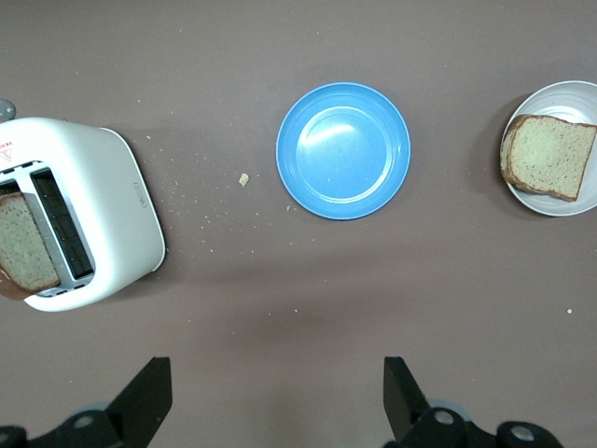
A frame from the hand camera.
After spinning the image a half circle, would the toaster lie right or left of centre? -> Right.
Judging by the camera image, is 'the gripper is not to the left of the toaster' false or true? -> True.
